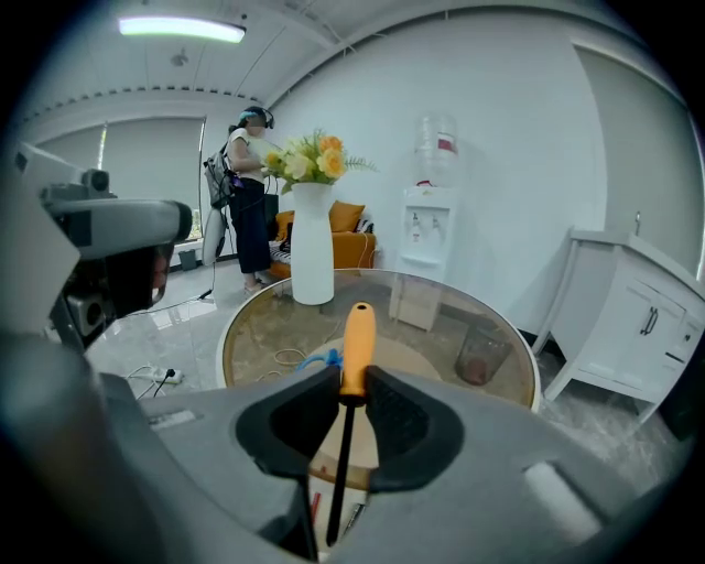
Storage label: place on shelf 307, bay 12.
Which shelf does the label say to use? The label says to use shelf 307.
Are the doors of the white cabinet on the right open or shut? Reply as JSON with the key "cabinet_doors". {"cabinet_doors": "shut"}
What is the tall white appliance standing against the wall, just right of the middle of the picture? A water dispenser
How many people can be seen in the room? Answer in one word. One
Figure out the depth difference between the spot at x=404, y=256 and the closer screwdriver @ x=355, y=347 About 836mm.
